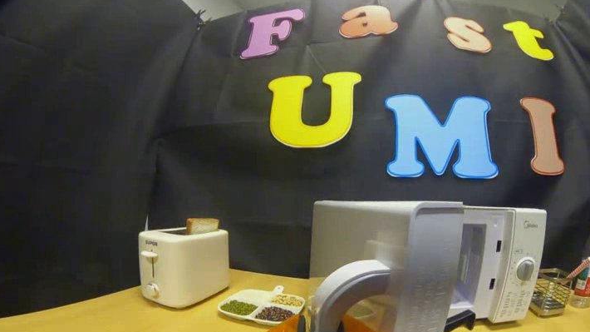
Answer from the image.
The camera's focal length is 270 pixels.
The surface at (248, 166) or the surface at (243, 27): which one is farther away from the camera? surface at (243, 27)
Would you say the surface at (208, 198) sits under 130 centimeters away from the camera? True or false? True
ok so the surface at (89, 233) and the surface at (547, 236), which one is further away from the camera in this shot surface at (89, 233)
